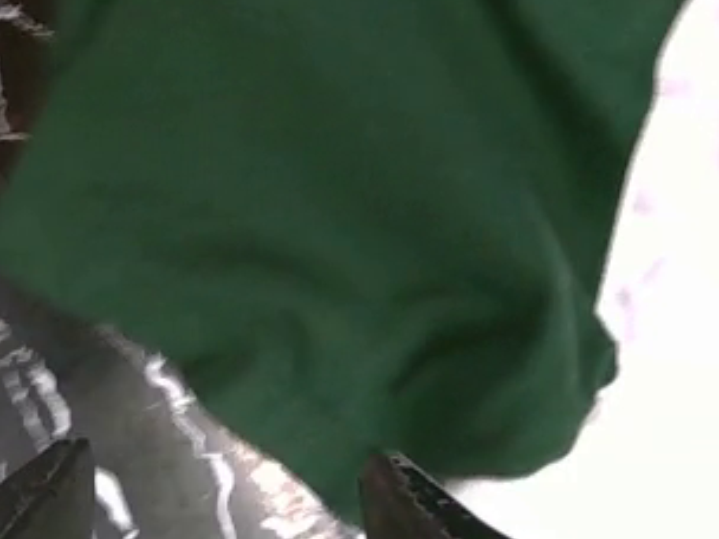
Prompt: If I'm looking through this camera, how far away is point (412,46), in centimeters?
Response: 28.6 centimeters

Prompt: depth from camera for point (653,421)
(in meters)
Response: 0.315 meters

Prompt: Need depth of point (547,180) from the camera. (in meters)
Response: 0.289 meters

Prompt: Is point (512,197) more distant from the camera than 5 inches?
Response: Yes

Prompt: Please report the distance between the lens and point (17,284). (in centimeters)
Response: 31.5 centimeters

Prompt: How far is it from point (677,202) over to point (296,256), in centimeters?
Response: 11.6 centimeters

